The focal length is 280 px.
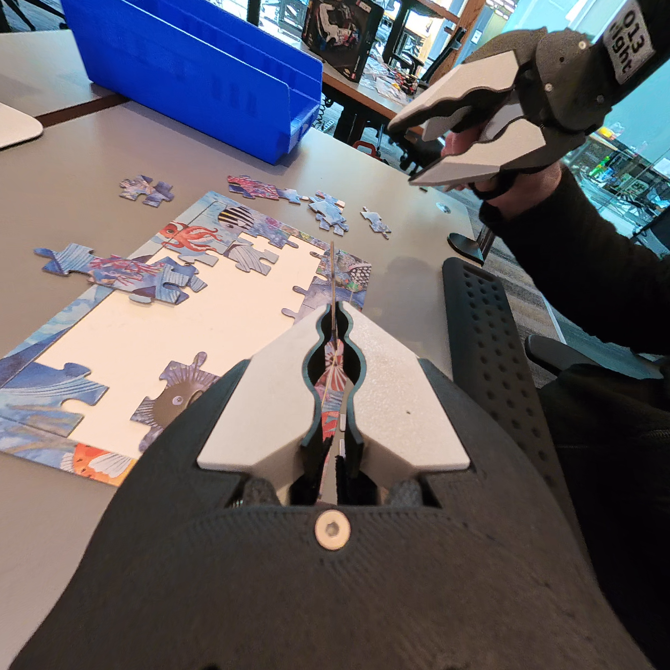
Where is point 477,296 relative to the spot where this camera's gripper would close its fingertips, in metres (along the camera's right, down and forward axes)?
(0.191, -0.036, 0.226)

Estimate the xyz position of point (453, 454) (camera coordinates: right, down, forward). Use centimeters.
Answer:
(2.8, 2.8, 6.5)

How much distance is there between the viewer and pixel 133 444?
17.1 centimetres

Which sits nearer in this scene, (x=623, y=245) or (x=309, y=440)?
(x=309, y=440)

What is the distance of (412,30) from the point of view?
14.860 feet

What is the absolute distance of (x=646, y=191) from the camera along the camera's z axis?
3.53 metres

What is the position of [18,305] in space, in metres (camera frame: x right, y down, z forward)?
(-0.217, -0.020, 0.193)

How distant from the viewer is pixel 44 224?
235 mm

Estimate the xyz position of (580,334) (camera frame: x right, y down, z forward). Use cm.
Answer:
(184.7, -0.4, 211.5)

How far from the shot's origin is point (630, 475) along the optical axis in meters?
0.22

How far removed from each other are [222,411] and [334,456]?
15.3 centimetres

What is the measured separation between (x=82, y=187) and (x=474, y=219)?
3040 millimetres

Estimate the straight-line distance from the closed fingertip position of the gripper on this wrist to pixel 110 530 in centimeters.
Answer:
12.0

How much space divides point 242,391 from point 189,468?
0.080ft

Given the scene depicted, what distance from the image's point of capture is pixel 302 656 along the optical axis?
0.121ft

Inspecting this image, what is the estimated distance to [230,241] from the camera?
0.30m

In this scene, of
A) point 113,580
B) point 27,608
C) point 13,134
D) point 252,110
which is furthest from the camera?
point 252,110

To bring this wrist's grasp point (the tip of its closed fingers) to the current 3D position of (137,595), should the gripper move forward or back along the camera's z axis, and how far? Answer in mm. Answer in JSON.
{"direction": "back", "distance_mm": 110}

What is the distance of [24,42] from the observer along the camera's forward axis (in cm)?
38.4

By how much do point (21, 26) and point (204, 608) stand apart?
10.899ft

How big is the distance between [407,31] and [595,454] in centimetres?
633.0

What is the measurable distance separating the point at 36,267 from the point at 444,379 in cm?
29.6

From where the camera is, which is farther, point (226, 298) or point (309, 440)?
point (226, 298)

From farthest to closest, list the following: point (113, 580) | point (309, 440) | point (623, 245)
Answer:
point (623, 245) > point (309, 440) > point (113, 580)

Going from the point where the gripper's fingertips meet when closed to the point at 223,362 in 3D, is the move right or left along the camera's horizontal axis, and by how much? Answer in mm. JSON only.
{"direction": "left", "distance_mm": 88}

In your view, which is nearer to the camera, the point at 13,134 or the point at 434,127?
the point at 434,127

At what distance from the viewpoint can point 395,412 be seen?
7.6 cm
